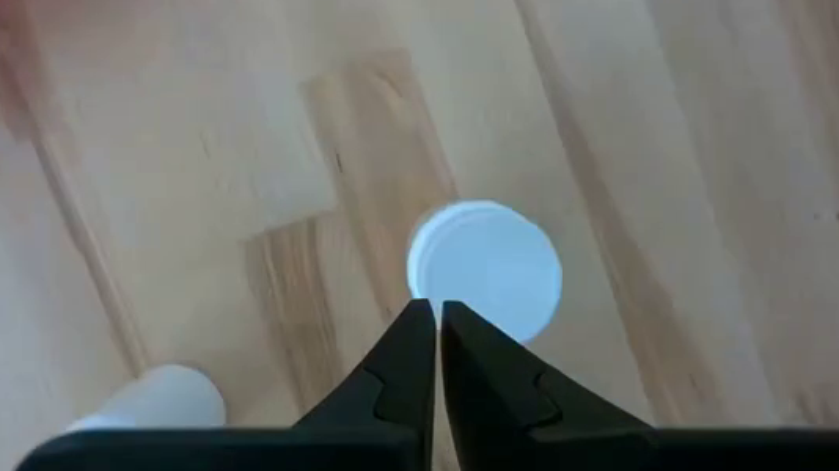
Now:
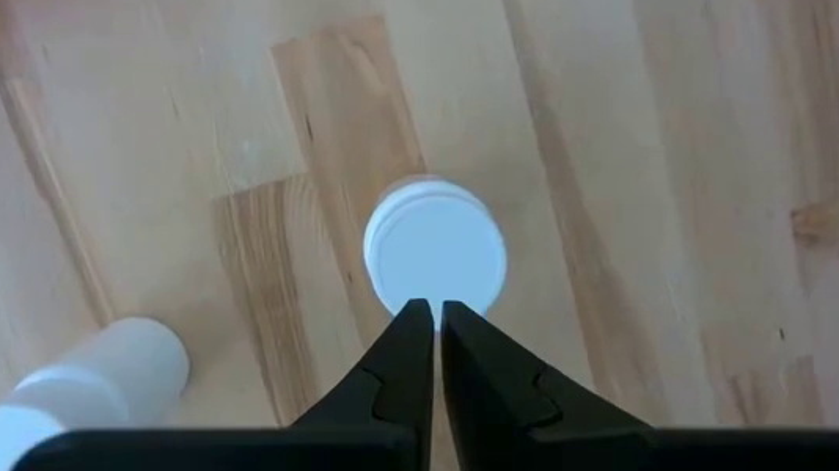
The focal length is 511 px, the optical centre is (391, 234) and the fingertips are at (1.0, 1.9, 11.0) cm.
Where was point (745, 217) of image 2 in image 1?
[790, 223]
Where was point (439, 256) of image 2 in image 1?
[492, 273]
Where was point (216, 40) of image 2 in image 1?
[243, 81]
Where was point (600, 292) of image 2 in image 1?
[649, 311]
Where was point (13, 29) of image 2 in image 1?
[48, 86]
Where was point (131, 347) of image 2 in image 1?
[165, 394]
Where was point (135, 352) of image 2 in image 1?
[169, 398]
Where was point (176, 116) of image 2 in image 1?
[207, 159]
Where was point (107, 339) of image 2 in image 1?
[141, 388]
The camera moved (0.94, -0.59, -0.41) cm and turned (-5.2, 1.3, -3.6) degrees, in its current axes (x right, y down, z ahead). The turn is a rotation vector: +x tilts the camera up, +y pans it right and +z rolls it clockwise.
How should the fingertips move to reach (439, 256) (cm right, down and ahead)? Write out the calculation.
Same point in image 1: (492, 273)
Lens distortion: small
Corrected for the turn = (492, 273) rotated by (5.2, -1.3, 3.6) degrees = (479, 232)
Disparity in x = 479 - 439 = 40 px
Pixels from centre = 479 - 391 = 88 px
Depth = (focal length × move right - pixels from centre × move ahead) / disparity = (511 × 0.94 - 88 × (-0.41)) / 40 = (480.34 - (-36.08)) / 40 = 516.42 / 40 = 12.9 cm
Right of the camera = (x - centre x) × depth / focal length = (439 - 391) × 12.9 / 511 = 1.2 cm
Down from the camera = (y - centre y) × depth / focal length = (256 - 234) × 12.9 / 511 = 0.6 cm
Offset = (right, down, depth) - fingertips = (1.2, 0.6, 12.9) - (1.0, 1.9, 11.0) = (0.2, -1.3, 1.9) cm
Between the fingers? no
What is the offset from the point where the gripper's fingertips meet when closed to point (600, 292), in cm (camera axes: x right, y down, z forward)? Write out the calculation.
Same point in image 1: (649, 311)
Lens distortion: small
Corrected for the turn = (649, 311) rotated by (5.2, -1.3, 3.6) degrees = (628, 279)
Disparity in x = 628 - 600 = 28 px
Pixels from centre = 628 - 391 = 237 px
Depth = (focal length × move right - pixels from centre × move ahead) / disparity = (511 × 0.94 - 237 × (-0.41)) / 28 = (480.34 - (-97.17)) / 28 = 577.51 / 28 = 20.6 cm
Right of the camera = (x - centre x) × depth / focal length = (600 - 391) × 20.6 / 511 = 8.4 cm
Down from the camera = (y - centre y) × depth / focal length = (292 - 234) × 20.6 / 511 = 2.3 cm
Offset = (right, down, depth) - fingertips = (8.4, 2.3, 20.6) - (1.0, 1.9, 11.0) = (7.4, 0.4, 9.6) cm
Between the fingers? no
